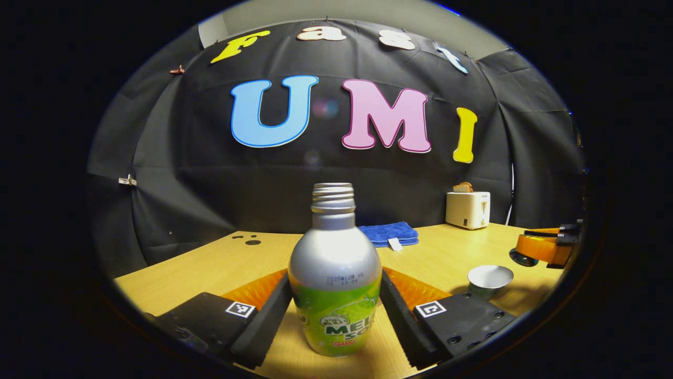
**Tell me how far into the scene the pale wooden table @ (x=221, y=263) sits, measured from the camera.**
280mm

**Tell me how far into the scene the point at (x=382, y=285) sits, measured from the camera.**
115mm

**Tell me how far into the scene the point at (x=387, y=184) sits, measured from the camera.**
598mm

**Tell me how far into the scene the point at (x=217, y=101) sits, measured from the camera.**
458mm

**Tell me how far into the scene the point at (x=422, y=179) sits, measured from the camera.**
613mm

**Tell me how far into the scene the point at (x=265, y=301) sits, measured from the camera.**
81mm

